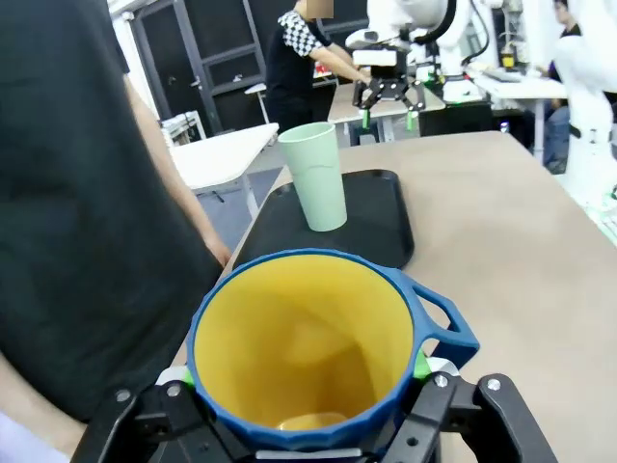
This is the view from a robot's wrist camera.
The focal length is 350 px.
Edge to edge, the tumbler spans 72 mm.
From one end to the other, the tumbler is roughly 176 mm.
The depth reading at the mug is 157 mm.
